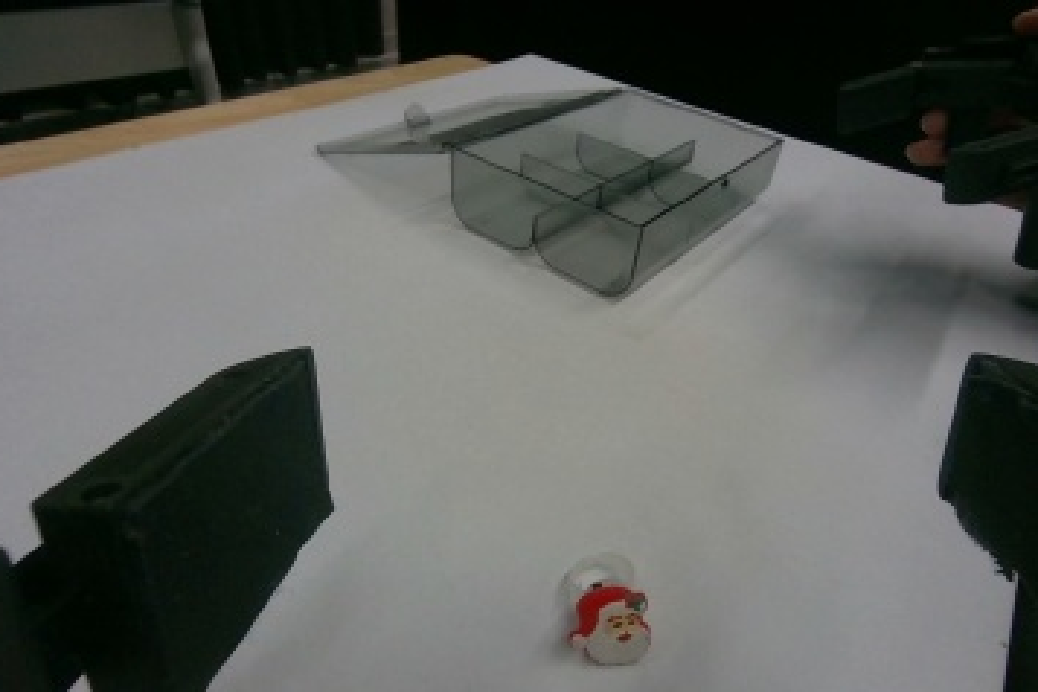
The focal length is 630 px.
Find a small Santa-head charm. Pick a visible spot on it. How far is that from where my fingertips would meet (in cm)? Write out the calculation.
Where the fingertips would meet: at (626, 391), depth ≈ 11.4 cm
Small Santa-head charm: at (609, 635), depth ≈ 17.2 cm
Ahead = object depth - fingertip depth = 17.2 - 11.4 = 5.8 cm
Right of the fingertips ≈ 0.0 cm
Down from the fingertips ≈ 7.1 cm
Distance = √(ahead² + right² + down²) = √(5.8² + 0.0² + 7.1²) = 9.2 cm
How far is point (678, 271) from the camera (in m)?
0.35
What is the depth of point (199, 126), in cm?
47.2
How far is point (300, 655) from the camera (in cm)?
17.0
